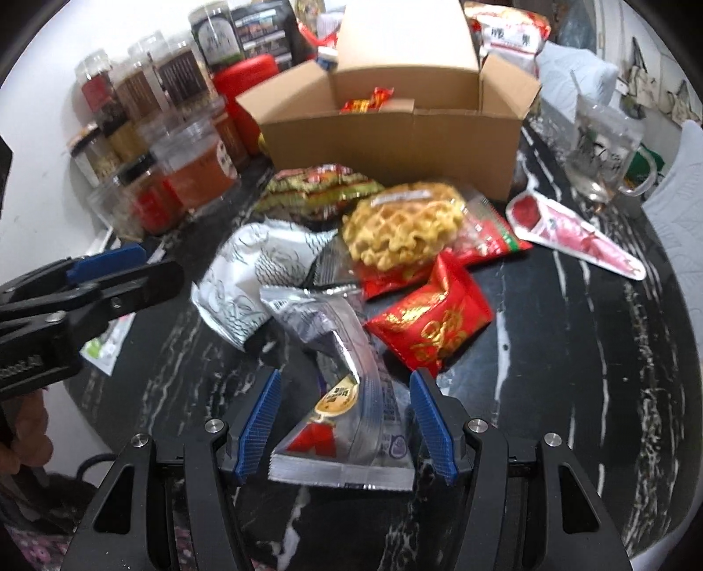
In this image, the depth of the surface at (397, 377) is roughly 0.151 metres.
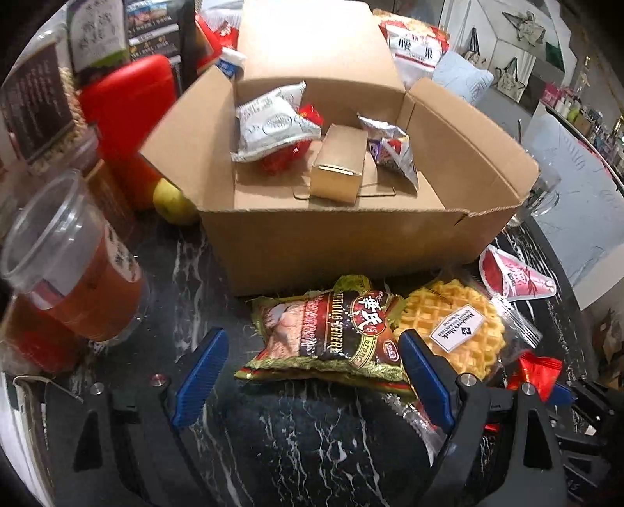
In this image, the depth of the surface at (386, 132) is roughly 0.250 metres.
